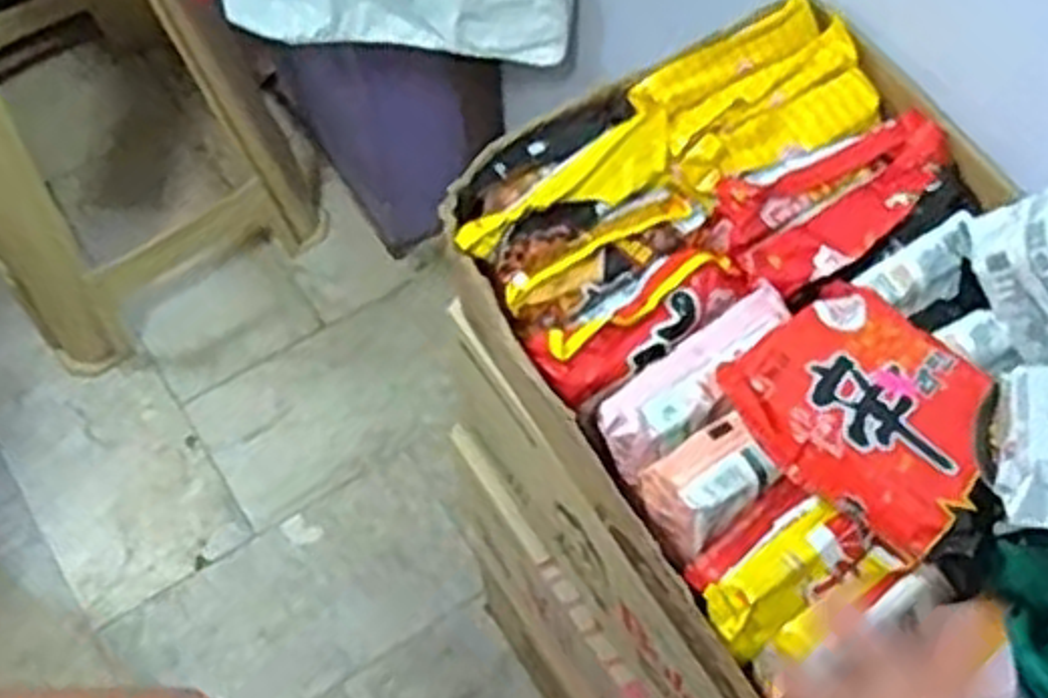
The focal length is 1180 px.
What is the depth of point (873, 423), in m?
0.588
